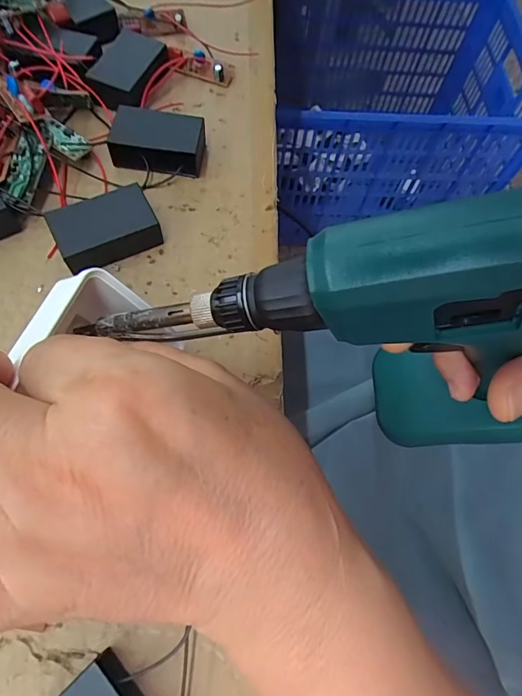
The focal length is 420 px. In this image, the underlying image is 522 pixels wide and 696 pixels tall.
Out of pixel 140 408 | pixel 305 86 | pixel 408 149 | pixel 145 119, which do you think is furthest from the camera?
pixel 305 86

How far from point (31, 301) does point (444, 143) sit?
925 millimetres

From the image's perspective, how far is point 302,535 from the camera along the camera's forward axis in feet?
0.37

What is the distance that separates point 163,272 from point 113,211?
3.8 cm

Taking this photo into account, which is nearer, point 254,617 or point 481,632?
point 254,617

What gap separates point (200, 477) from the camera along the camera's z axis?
10.4 centimetres

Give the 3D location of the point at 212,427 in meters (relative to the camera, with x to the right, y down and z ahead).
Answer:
(-0.012, 0.020, 0.107)

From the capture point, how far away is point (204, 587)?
110mm

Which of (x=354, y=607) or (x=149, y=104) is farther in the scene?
(x=149, y=104)

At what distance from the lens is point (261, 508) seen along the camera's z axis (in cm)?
11.1

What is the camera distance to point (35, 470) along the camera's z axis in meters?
0.09

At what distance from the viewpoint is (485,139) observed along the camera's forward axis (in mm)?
874

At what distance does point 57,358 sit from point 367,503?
0.29 meters

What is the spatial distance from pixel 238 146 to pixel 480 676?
1.266 feet

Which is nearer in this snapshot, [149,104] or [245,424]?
[245,424]

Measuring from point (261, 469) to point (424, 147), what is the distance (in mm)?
963

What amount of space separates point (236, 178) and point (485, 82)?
48.08 inches

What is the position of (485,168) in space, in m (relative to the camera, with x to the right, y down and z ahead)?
(0.511, -0.410, 0.966)

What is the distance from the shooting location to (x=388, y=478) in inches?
13.10

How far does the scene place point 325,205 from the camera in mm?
1110

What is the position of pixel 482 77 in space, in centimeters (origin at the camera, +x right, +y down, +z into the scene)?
(58.4, -71.5, 112.1)

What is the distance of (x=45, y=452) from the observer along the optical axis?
0.10m

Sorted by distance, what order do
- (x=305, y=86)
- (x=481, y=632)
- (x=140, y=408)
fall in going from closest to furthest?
(x=140, y=408)
(x=481, y=632)
(x=305, y=86)
